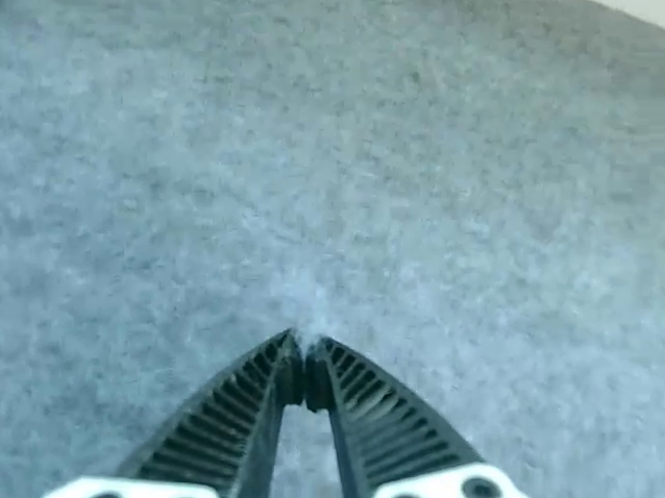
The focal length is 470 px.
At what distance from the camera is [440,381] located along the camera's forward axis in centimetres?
17.8

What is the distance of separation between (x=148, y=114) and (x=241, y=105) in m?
0.04

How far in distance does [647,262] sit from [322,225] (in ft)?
0.52

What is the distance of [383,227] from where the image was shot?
0.681 feet

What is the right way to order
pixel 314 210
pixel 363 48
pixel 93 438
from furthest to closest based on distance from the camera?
pixel 363 48 → pixel 314 210 → pixel 93 438

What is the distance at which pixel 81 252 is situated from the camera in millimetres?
175

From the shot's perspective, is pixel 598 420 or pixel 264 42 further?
pixel 264 42

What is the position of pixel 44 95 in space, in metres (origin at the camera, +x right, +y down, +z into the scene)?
(-0.123, -0.066, 0.204)

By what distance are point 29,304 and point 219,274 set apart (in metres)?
0.06

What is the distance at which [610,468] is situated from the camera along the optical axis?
0.17 metres

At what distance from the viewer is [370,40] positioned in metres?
0.26

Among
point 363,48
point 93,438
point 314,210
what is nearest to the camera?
point 93,438

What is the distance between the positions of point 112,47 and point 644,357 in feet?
0.90

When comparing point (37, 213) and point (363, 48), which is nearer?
point (37, 213)

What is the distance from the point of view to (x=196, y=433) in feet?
0.29

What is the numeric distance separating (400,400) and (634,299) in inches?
6.60

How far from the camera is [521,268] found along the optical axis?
0.688 feet

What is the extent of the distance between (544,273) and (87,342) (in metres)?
0.19

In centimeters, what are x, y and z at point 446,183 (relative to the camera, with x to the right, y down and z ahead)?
(5.6, -3.2, 22.7)

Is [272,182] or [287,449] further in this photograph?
[272,182]

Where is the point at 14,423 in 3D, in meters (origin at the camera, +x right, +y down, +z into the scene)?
(-0.098, 0.054, 0.146)

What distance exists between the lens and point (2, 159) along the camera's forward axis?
18.7 cm

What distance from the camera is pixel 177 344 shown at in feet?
0.55
